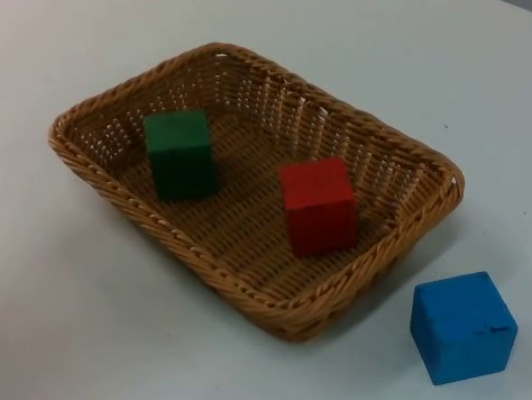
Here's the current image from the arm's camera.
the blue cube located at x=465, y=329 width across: 7 centimeters
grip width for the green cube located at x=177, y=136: 5 centimeters
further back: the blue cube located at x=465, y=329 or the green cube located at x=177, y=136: the green cube
